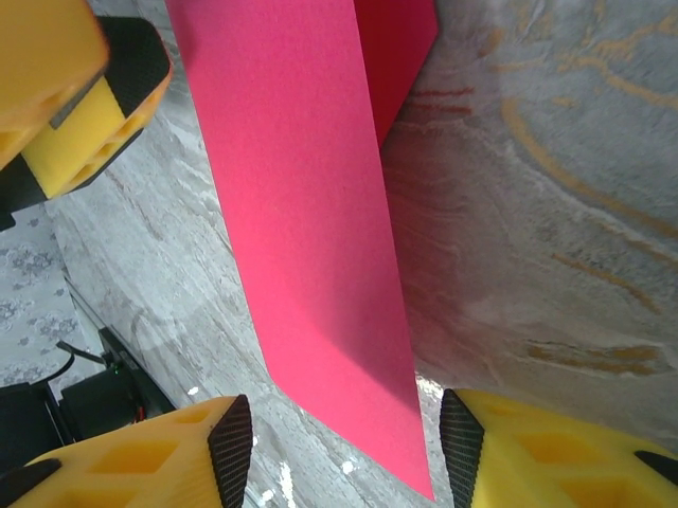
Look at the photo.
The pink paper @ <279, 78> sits 0.078 meters from the gripper's fingertips.
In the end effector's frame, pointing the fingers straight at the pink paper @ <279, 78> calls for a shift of 0.015 meters left and 0.068 meters up.
